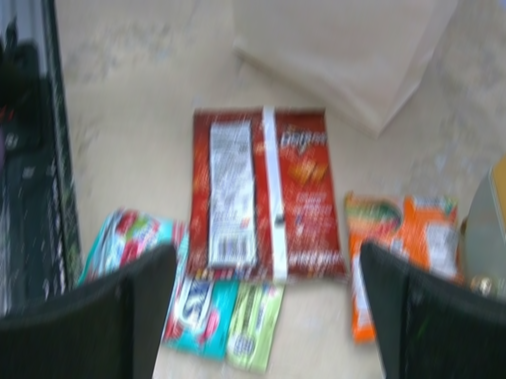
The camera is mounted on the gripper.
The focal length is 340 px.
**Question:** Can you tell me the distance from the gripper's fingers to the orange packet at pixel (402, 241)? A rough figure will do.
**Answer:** About 259 mm.

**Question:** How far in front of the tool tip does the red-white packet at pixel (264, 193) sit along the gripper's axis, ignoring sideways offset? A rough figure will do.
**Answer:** About 188 mm.

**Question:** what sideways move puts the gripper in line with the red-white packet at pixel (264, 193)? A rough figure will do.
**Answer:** Left: 5 mm.

